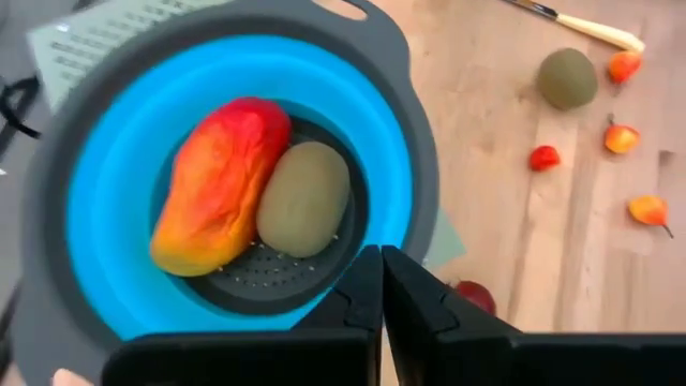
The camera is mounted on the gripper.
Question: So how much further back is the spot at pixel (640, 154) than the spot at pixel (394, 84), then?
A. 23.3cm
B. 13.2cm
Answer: A. 23.3cm

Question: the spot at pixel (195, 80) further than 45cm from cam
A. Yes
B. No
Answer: B. No

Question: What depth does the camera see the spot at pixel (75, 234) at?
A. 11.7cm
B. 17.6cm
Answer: B. 17.6cm

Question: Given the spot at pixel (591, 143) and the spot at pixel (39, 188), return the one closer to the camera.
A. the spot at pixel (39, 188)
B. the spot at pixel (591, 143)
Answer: A. the spot at pixel (39, 188)

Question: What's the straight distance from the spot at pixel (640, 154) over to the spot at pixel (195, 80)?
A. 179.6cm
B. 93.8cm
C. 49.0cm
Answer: C. 49.0cm

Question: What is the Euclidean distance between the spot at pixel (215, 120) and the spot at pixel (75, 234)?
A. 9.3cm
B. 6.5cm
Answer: A. 9.3cm

